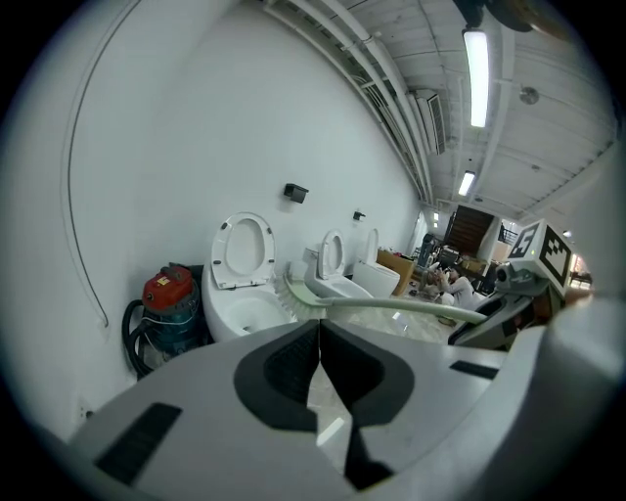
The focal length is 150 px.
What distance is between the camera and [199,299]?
0.695 meters

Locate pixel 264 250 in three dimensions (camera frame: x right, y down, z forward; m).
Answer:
(-0.305, 0.006, 0.854)

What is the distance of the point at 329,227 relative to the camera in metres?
1.726

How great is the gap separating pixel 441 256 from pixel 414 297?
2.654 m

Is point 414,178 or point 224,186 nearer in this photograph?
point 224,186

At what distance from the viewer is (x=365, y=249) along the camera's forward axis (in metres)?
2.514

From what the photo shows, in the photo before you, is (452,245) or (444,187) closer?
(444,187)

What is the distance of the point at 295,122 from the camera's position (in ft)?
3.304

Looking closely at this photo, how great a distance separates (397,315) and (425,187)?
3731mm

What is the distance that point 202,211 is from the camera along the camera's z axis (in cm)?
81.8

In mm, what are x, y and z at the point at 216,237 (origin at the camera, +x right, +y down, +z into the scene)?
(-489, -58, 649)

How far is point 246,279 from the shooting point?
800mm

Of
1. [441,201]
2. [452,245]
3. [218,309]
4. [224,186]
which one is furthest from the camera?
[452,245]

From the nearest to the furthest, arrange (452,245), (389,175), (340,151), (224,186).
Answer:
1. (224,186)
2. (340,151)
3. (389,175)
4. (452,245)

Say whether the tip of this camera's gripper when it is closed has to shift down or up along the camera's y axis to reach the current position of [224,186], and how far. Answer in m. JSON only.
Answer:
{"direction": "up", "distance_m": 0.478}

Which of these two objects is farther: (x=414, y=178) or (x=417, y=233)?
(x=417, y=233)

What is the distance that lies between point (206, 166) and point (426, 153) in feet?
10.539

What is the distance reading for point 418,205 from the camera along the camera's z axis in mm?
4564

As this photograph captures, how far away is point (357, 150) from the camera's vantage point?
1.619m

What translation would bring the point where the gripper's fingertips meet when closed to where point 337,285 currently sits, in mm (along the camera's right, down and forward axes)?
(188, 265, 1157)

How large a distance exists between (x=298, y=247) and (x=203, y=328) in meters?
1.067

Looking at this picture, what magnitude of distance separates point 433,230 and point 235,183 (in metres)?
7.322

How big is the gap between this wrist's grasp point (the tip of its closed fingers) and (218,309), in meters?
0.665

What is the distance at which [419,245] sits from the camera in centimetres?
563.3

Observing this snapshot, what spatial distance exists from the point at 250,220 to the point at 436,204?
618.1 centimetres

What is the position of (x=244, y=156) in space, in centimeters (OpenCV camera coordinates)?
(-49.9, -65.0, 87.1)

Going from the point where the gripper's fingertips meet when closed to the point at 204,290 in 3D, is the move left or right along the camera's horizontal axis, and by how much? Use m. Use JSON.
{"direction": "left", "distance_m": 0.568}
